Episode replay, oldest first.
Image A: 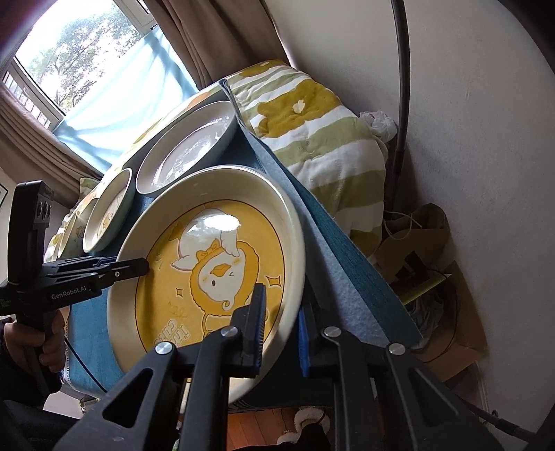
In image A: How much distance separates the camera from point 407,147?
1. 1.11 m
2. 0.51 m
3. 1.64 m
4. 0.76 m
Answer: 2. 0.51 m
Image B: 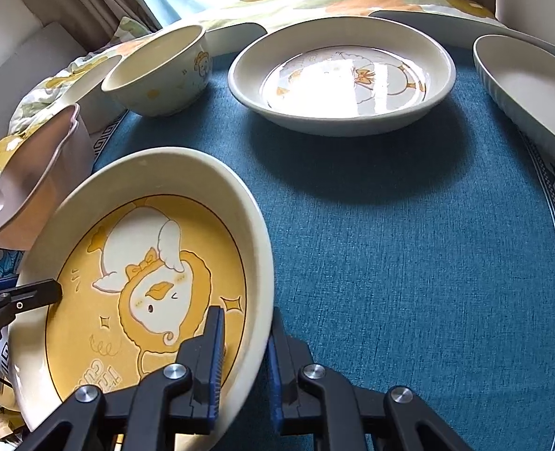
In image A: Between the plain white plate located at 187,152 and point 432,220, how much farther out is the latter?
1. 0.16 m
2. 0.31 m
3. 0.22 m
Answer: 3. 0.22 m
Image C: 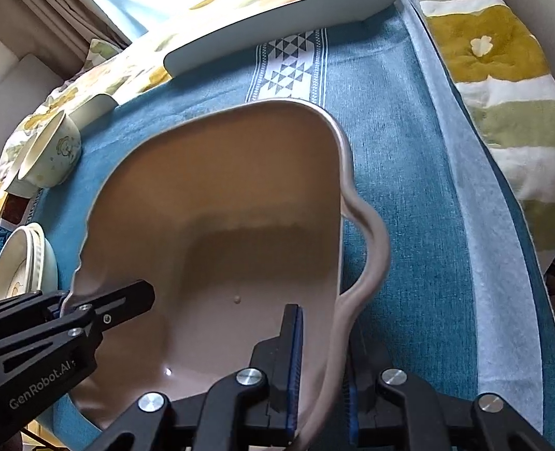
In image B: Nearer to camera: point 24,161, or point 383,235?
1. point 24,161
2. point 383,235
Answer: 2. point 383,235
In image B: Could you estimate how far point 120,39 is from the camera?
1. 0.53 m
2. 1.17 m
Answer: 2. 1.17 m
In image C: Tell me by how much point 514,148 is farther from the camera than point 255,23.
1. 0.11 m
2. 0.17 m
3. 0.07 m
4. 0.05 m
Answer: 4. 0.05 m
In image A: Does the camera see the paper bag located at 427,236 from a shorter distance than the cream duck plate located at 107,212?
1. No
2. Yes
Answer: 1. No
